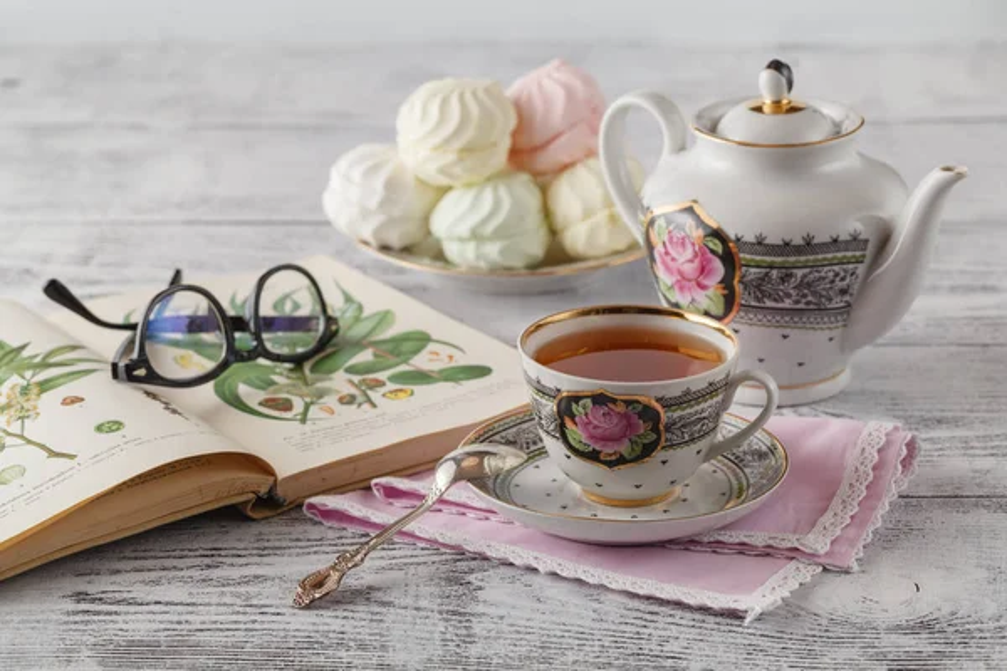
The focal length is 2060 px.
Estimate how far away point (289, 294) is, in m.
1.197
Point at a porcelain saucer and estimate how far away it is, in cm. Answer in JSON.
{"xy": [626, 525], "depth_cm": 87.3}
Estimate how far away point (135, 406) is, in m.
0.985
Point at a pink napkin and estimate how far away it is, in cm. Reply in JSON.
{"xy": [672, 572], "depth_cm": 88.0}
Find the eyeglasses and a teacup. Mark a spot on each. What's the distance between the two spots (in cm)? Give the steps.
Eyeglasses: at (215, 334), depth ~ 113.9 cm
Teacup: at (636, 413), depth ~ 87.4 cm
Offset in the image plane ~ 21.9 cm
Depth offset = 113.9 - 87.4 = 26.5 cm
Total distance = sqrt(offset in the image plane**2 + depth offset**2) = sqrt(21.9**2 + 26.5**2) = 34.4 cm
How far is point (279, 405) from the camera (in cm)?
103.3
